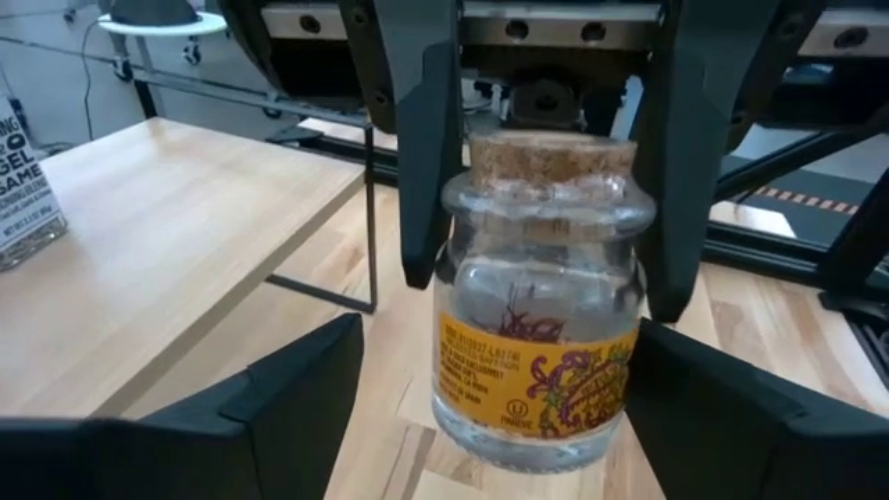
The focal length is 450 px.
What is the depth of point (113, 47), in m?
3.08
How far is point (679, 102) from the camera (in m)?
0.08
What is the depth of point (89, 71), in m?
2.86
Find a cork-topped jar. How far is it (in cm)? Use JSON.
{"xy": [538, 271], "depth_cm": 7.5}
